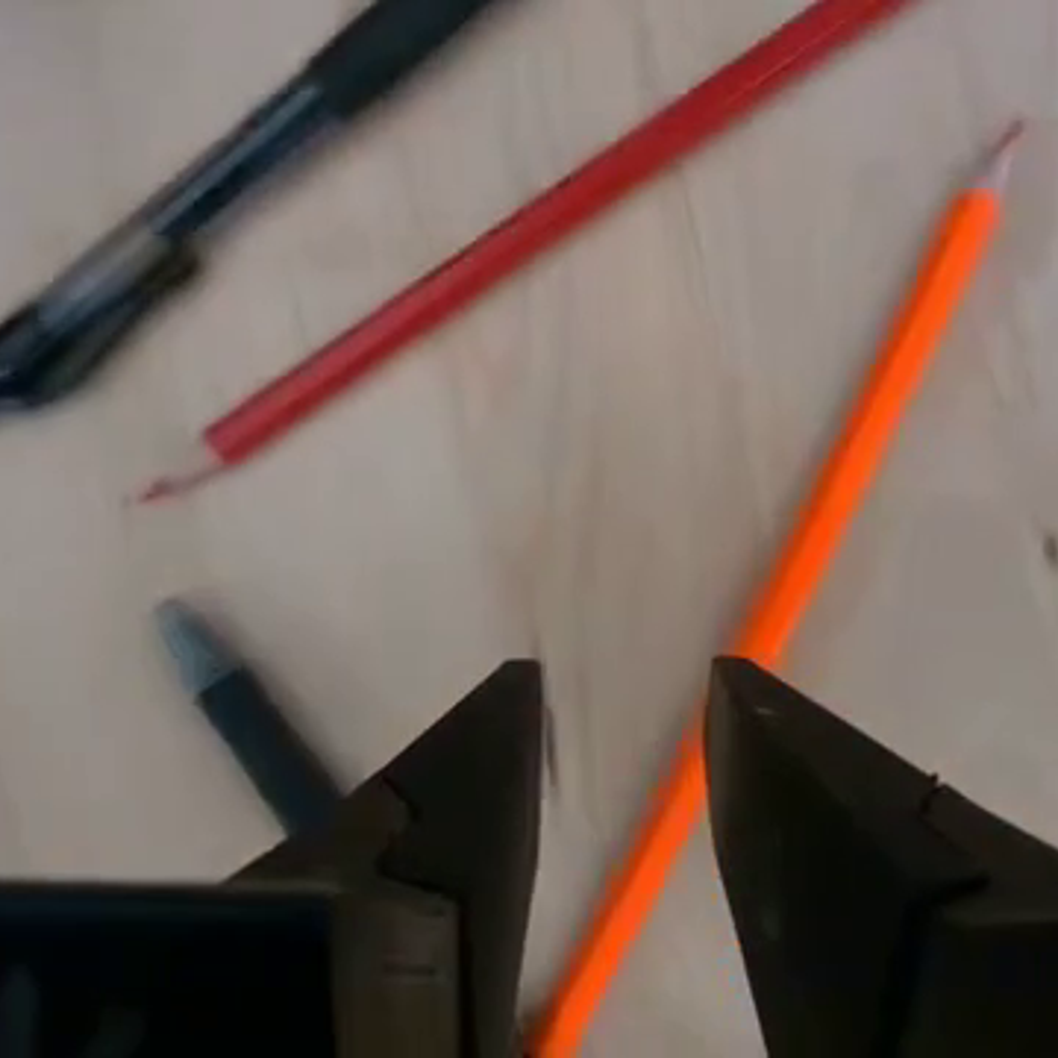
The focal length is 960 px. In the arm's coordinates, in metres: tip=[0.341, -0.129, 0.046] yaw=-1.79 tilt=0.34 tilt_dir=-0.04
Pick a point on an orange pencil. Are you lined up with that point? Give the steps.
Orange pencil: at (833, 515)
Spot straight below the gripper: (612, 649)
Offset right in the picture ≈ 0.036 m
Offset up in the picture ≈ 0.022 m
Picture right, in the arm's axes = (cos(yaw), sin(yaw)) = (cos(-1.79), sin(-1.79)) = (-0.217, -0.976)
Picture up, in the arm's axes = (-sin(yaw), cos(yaw)) = (0.976, -0.217)
Move = offset right × picture right + offset up × picture up = 0.036 × (-0.217, -0.976) + 0.022 × (0.976, -0.217) = (0.014, -0.040) m
New position = tip + move = (0.341, -0.129) + (0.014, -0.040) = (0.355, -0.169) m
Distance to move = √(0.014² + (-0.040)²) = 0.042 m
Lined up (within 0.02 m)? 0.042 ≥ 0.02, so no
